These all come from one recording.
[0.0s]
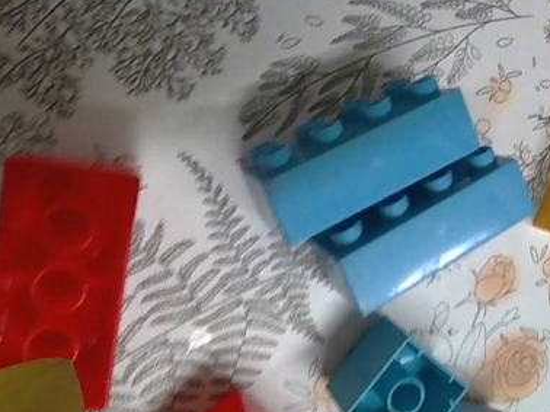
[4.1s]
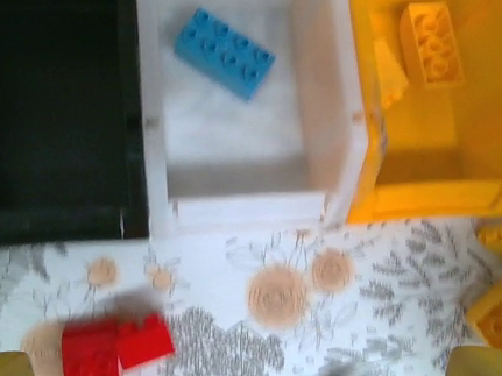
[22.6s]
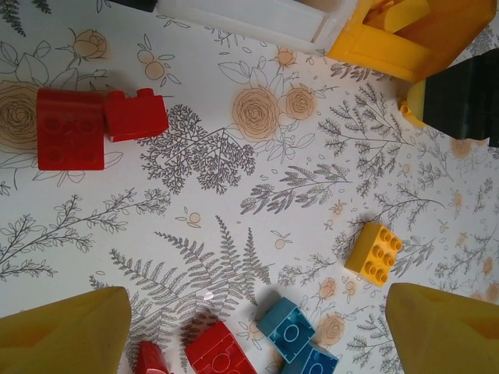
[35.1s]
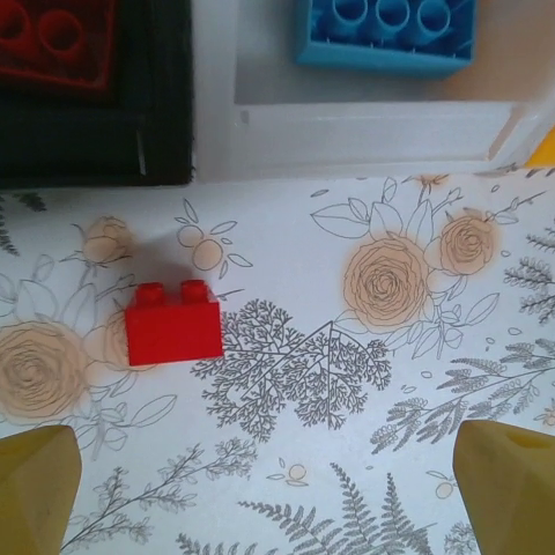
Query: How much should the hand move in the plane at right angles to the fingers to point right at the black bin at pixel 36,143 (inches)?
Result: Slide 2.6 inches to the left and 2.0 inches up.
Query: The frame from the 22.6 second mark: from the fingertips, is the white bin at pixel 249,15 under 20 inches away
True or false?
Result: true
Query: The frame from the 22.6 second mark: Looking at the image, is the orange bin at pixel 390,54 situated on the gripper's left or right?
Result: right
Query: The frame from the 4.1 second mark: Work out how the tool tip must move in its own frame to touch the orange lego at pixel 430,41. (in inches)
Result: Head 5.6 inches to the right, 1.4 inches up and 10.9 inches forward.
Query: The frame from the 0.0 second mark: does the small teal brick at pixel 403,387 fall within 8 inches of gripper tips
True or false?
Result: true
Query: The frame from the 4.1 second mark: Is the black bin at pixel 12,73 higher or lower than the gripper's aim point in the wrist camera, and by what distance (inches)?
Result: A correction of 0.7 inches up.
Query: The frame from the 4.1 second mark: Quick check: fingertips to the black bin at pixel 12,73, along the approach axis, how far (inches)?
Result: 9.5 inches more.
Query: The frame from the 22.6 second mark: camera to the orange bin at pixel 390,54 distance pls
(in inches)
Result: Roughly 9.4 inches.
